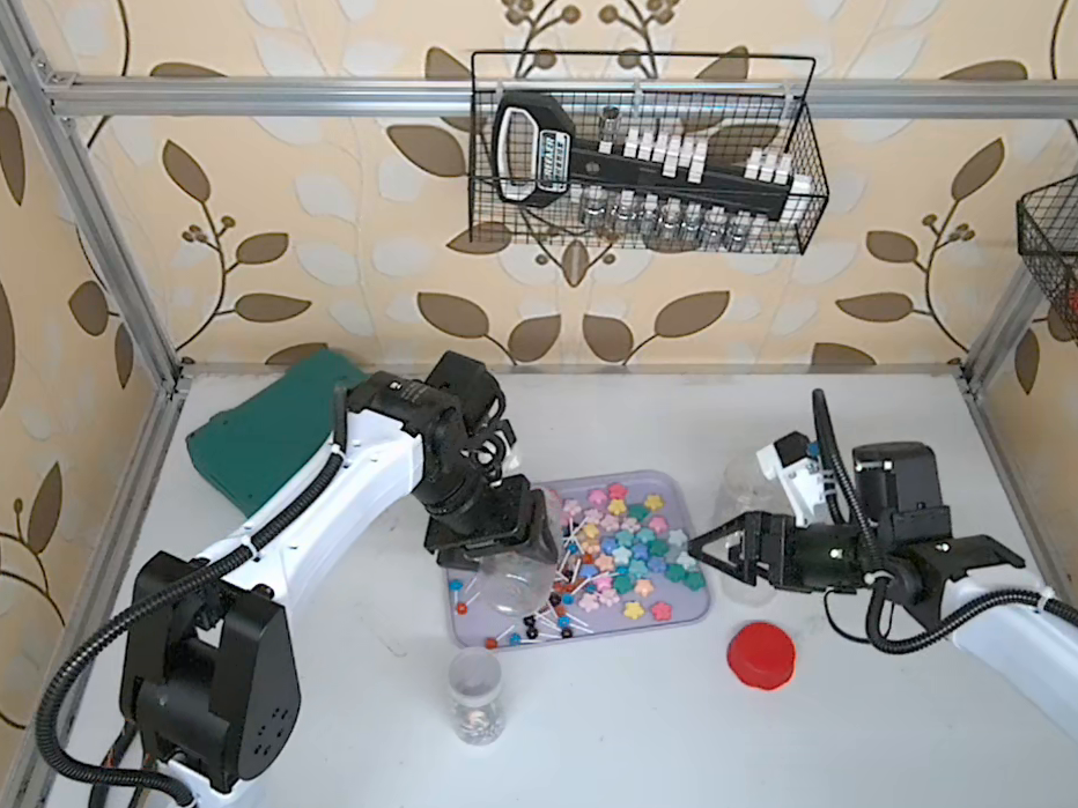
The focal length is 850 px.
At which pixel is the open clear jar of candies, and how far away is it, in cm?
(475, 679), 84.6 cm
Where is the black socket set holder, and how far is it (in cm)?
(663, 184), 84.6 cm
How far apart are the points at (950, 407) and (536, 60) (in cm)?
74.0
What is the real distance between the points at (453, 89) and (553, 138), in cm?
14.7
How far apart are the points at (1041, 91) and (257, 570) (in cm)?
95.6
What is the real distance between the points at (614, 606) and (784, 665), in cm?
19.4
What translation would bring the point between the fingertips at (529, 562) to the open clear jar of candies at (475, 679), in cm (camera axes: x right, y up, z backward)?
-5.3, -11.5, 0.6
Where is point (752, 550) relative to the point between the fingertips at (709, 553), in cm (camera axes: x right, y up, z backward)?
1.7, 1.3, 9.4
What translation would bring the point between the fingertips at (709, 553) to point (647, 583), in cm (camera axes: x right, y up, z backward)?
-4.1, -5.1, -14.3
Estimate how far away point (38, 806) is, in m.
0.868
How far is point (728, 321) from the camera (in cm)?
118.9
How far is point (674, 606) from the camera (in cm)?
97.9
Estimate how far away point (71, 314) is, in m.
1.035
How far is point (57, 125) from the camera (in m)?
0.950
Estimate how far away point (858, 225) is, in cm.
108.1
